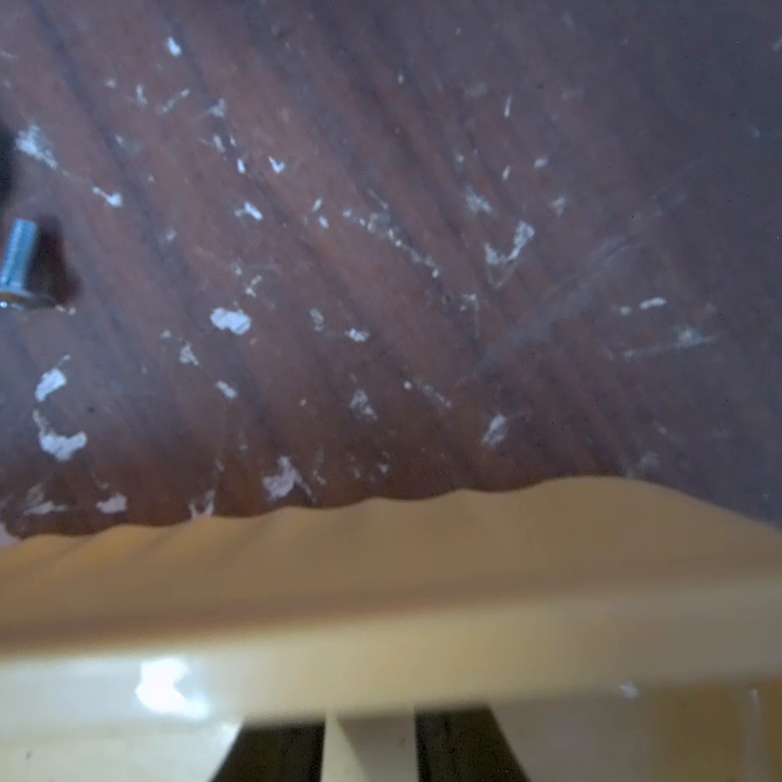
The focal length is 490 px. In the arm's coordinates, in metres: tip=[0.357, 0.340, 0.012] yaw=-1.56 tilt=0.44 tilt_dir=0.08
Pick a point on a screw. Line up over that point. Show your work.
Screw: at (11, 293)
Where the gripper would land: (362, 647)
Gap right in the picture ≈ -0.063 m
Gap up in the picture ≈ 0.063 m
Picture right, in the arm's axes = (cos(yaw), sin(yaw)) = (cos(-1.56), sin(-1.56)) = (0.011, -1.000)
Picture up, in the arm's axes = (-sin(yaw), cos(yaw)) = (1.000, 0.011)
Move = gap right · picture right + gap up · picture up = -0.063 · (0.011, -1.000) + 0.063 · (1.000, 0.011) = (0.062, 0.064) m
New position = tip + move = (0.357, 0.340) + (0.062, 0.064) = (0.419, 0.404) m
Length of the move = √(0.062² + 0.064²) = 0.089 m
Lined up before the move (within 0.02 m)? 0.089 ≥ 0.02, so no
